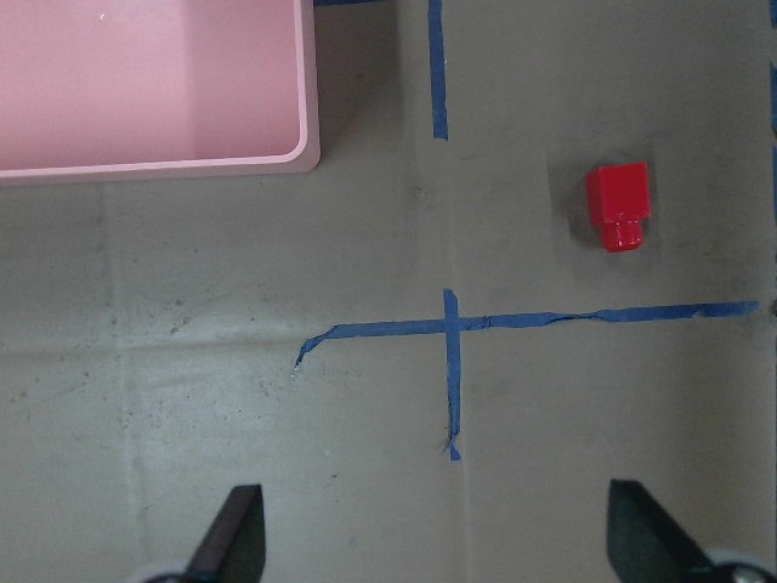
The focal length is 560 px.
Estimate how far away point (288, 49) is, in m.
0.40
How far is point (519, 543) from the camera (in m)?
0.42
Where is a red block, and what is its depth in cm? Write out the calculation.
Position in the image: (619, 191)
Edges: (616, 165), (623, 250)
Size in pixels = sqrt((623 - 616)^2 + (250 - 165)^2) = 85 px
True size ≈ 5.7 cm
Distance from the camera = focal length * true size / size in pixels = 560 * 5.7 / 85 = 37.6 cm
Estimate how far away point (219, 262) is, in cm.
41.6
